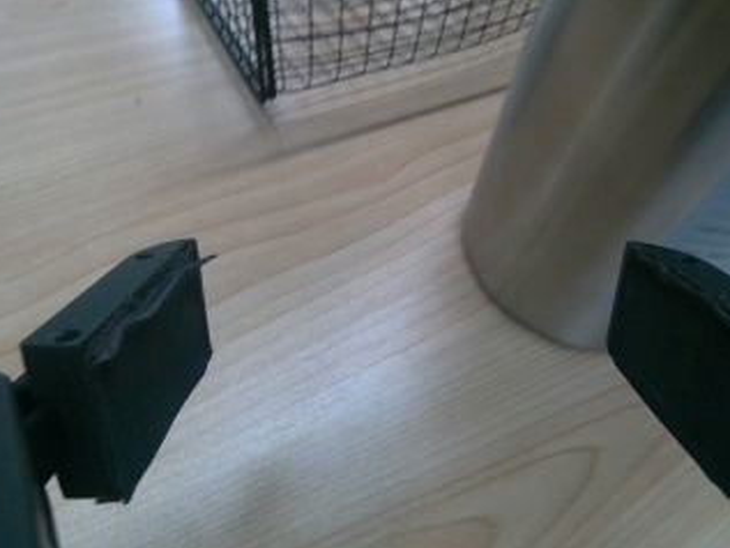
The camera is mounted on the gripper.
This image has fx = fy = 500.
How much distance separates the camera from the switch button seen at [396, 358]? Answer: I can't spot any switch button.
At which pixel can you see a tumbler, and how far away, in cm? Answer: [629, 148], 10.5 cm
